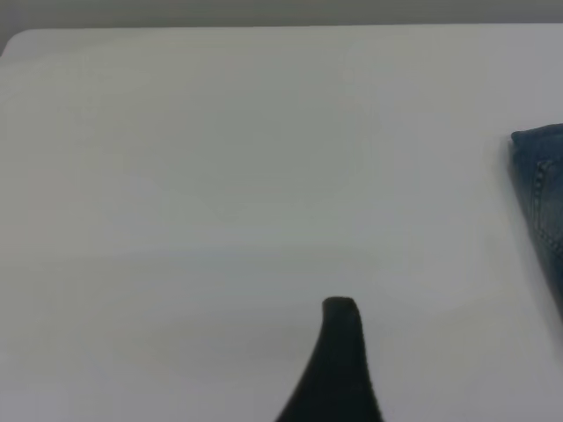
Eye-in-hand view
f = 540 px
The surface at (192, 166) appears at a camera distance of 57.5 centimeters.
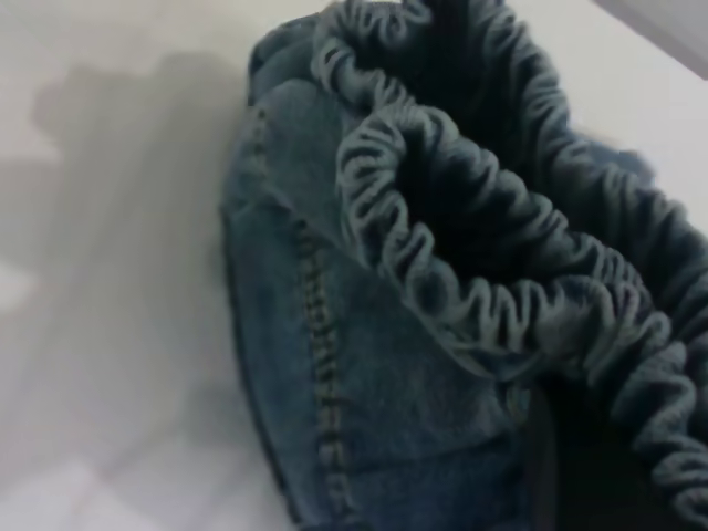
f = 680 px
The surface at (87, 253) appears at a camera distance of 26.8 centimeters.
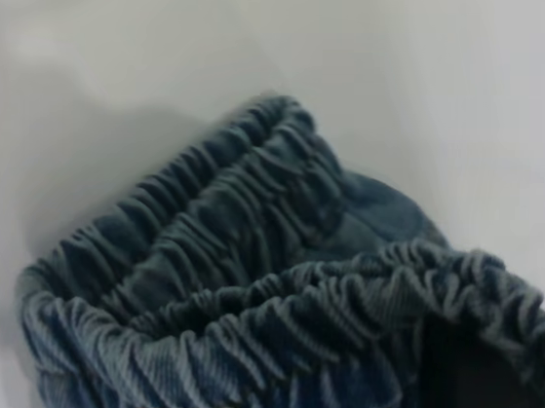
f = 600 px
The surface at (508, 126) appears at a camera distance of 30.5 centimeters.
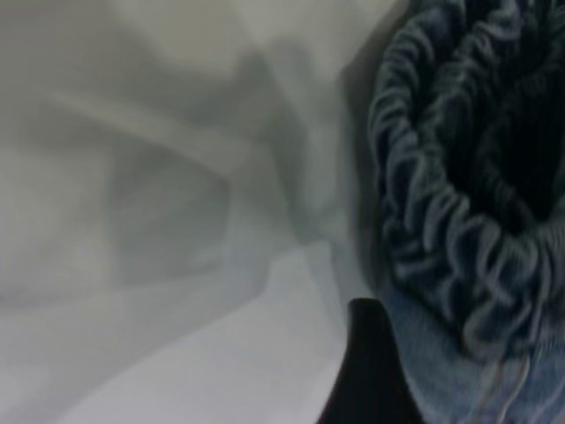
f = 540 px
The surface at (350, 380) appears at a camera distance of 9.1 centimeters.
